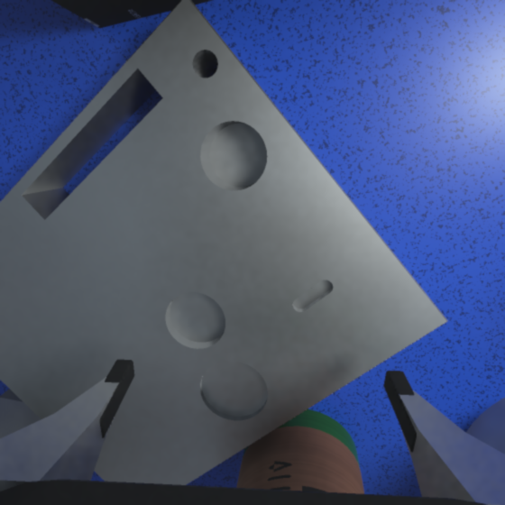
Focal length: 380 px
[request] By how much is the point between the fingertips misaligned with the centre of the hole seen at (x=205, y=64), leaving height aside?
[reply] 119 millimetres.
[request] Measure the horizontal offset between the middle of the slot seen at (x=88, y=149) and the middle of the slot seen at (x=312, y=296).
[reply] 115 millimetres.
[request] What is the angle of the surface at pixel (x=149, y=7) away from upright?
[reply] 0°.
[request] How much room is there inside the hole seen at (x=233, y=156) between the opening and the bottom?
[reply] 17 millimetres.
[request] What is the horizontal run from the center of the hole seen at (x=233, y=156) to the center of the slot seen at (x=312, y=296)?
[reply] 69 millimetres.
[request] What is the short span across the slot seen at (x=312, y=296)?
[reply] 7 millimetres.
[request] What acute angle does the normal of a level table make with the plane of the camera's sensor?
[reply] 73°.
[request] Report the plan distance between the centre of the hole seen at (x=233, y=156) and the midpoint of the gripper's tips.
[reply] 82 millimetres.
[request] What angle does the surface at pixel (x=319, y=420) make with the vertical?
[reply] 0°.
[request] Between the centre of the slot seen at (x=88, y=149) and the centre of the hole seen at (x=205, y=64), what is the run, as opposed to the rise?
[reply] 61 millimetres.
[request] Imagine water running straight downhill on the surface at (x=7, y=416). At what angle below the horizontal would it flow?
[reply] 90°.
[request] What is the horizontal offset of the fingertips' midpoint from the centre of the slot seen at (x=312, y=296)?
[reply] 30 millimetres.
